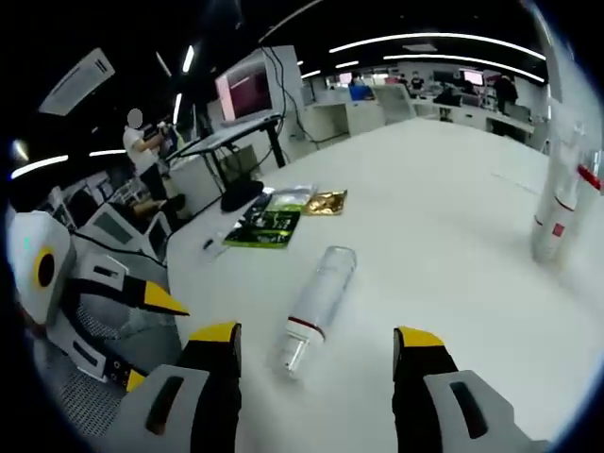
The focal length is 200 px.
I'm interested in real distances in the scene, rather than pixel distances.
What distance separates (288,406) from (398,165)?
1.353 ft

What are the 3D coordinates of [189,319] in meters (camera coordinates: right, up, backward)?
(-0.143, -0.094, -0.181)

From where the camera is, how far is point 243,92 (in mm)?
528

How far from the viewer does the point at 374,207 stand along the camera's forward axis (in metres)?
0.27

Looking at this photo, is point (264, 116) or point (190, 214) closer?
point (264, 116)

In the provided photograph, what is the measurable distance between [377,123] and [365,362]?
2636 millimetres

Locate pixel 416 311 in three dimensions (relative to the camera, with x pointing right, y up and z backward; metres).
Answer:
(0.085, -0.062, -0.142)

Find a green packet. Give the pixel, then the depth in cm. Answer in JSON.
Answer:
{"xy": [267, 227], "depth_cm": 27.8}

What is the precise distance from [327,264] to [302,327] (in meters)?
0.06

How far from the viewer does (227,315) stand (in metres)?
0.18

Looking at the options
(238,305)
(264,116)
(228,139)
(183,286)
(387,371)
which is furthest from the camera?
(264,116)

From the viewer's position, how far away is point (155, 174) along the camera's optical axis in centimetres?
146.7

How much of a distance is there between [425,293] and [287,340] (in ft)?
0.40

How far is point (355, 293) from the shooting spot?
0.563ft

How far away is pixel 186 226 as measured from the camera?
364mm

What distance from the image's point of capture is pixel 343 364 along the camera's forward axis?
12.5 cm

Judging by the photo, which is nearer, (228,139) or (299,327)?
(299,327)

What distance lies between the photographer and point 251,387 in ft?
0.39
